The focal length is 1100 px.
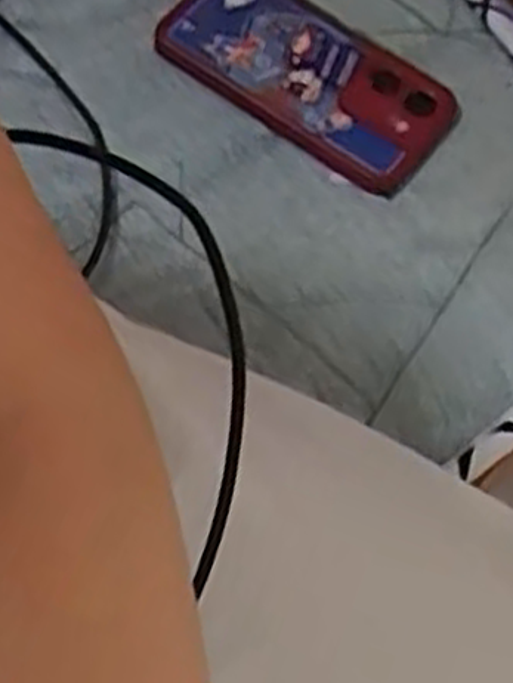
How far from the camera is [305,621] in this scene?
17.97 inches

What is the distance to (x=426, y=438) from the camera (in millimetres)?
561

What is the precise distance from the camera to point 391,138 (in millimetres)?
605

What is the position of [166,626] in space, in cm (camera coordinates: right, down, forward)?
(-2.5, 7.8, 29.7)

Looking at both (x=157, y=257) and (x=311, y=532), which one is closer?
(x=311, y=532)

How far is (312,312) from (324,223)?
5.1cm

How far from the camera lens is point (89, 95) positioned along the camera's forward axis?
60.6 cm

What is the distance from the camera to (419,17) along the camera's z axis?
65.6 centimetres

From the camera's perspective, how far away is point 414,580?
0.47m

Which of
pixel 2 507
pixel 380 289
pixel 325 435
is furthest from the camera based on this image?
pixel 380 289

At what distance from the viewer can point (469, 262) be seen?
1.940ft

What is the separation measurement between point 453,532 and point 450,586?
0.03 m

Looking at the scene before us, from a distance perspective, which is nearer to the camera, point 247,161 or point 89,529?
point 89,529

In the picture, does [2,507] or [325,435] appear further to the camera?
[325,435]

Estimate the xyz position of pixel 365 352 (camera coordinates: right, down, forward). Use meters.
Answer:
(0.057, 0.006, 0.570)

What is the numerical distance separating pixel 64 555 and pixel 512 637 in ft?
0.80

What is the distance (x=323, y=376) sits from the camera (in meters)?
0.57

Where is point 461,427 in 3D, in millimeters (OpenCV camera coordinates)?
(105, 45, 561)

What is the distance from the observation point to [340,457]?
1.668 ft

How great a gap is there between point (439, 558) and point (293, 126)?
0.26 meters

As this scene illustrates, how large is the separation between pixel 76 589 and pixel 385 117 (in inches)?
15.27

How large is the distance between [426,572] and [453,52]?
0.32m

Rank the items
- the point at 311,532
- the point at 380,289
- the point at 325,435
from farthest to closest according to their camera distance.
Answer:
the point at 380,289, the point at 325,435, the point at 311,532
